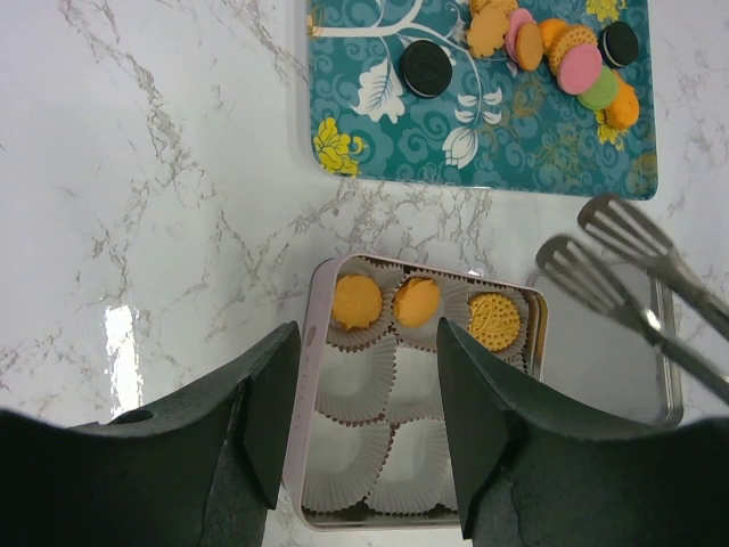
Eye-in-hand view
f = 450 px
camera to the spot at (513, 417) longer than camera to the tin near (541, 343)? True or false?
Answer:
false
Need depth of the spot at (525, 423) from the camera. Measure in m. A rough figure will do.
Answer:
0.07 meters
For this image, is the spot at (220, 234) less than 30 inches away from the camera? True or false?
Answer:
true
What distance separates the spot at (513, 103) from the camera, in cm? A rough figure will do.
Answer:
42 centimeters
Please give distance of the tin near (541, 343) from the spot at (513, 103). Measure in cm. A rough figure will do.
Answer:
23 centimeters
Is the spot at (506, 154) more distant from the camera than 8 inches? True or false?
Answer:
true
